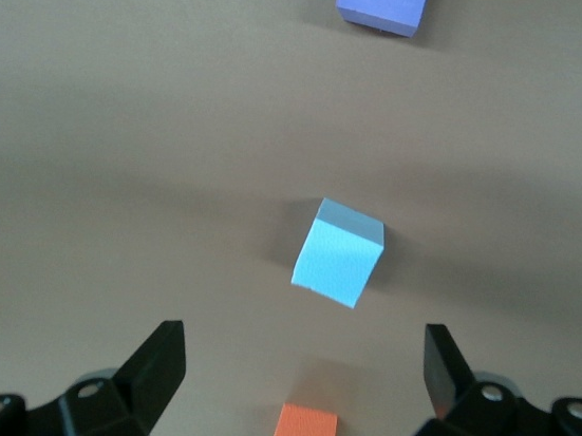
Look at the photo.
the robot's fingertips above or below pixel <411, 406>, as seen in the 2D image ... above
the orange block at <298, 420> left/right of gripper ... left
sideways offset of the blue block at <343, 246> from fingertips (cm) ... right: 1.9
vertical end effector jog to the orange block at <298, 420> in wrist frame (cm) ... down: 21.6
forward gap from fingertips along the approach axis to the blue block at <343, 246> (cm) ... 16.3
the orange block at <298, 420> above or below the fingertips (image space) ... below
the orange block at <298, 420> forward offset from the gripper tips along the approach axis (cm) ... 23.7
